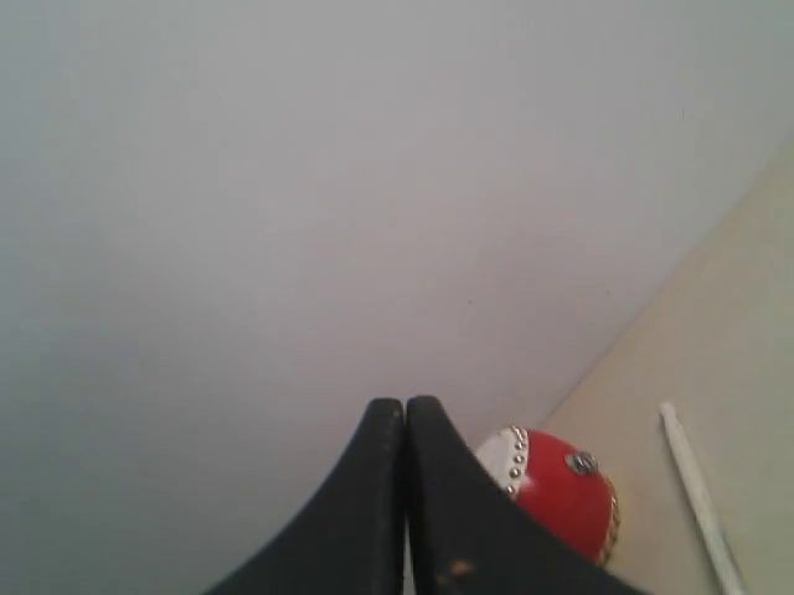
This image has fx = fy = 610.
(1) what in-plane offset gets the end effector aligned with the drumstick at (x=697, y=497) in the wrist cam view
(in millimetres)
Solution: Right 205 millimetres, down 211 millimetres.
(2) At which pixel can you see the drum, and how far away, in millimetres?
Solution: (x=565, y=490), 495 millimetres
